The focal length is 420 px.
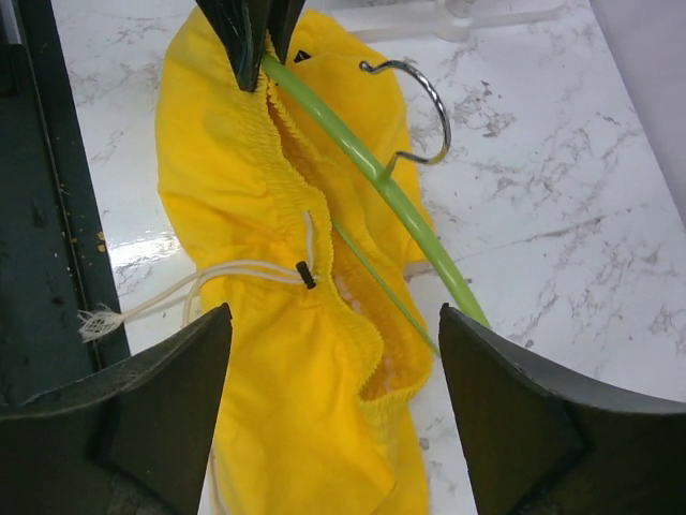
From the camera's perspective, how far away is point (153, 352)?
0.103 m

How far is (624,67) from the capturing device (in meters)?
0.606

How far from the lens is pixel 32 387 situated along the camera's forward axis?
31.9 centimetres

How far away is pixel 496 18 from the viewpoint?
0.541 metres

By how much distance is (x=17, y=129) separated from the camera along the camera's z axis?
0.356 m

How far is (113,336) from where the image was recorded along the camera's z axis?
34.7 cm

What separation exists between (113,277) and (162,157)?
11.1 cm

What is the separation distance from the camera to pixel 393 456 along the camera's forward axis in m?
0.353

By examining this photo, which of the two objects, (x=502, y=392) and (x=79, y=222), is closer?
(x=502, y=392)

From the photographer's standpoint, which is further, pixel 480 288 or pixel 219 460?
pixel 480 288

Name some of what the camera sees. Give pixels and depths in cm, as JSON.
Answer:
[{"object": "waistband", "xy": [375, 365], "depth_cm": 34.2}]

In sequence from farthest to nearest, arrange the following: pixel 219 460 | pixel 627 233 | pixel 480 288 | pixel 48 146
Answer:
pixel 627 233
pixel 480 288
pixel 48 146
pixel 219 460

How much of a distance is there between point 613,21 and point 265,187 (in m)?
0.606

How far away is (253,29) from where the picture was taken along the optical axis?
0.235m

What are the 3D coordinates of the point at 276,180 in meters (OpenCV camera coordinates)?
(-0.050, -0.060, 0.322)

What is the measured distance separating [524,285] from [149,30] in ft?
1.574

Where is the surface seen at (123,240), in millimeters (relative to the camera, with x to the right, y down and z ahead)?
(-190, -15, 364)

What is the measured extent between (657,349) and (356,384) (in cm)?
41.1
